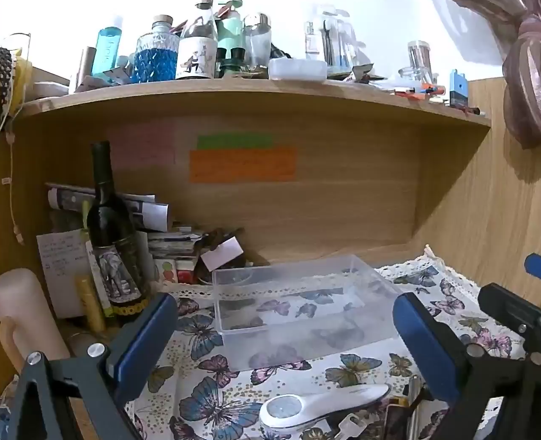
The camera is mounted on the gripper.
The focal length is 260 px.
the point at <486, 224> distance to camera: 36 centimeters
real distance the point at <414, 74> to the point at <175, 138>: 48 centimeters
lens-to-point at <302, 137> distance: 50 centimeters
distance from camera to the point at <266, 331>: 28 centimeters
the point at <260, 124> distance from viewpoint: 48 centimeters
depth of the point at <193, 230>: 46 centimeters
